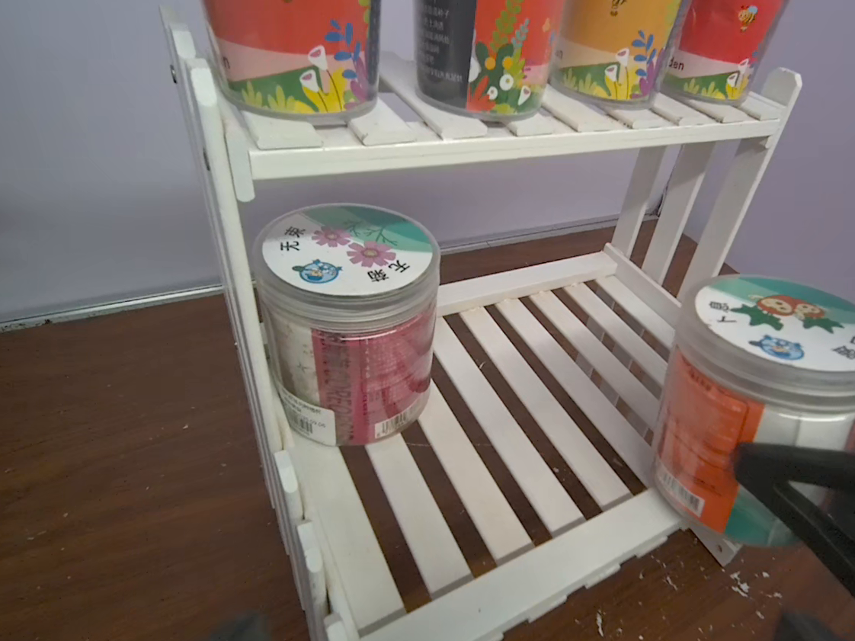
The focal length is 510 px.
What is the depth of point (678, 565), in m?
0.388
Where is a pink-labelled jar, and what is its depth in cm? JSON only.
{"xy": [349, 331], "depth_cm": 22.0}
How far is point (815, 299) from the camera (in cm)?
22.9
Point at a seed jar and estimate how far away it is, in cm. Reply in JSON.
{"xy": [775, 393], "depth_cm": 19.2}
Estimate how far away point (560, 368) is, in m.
0.334
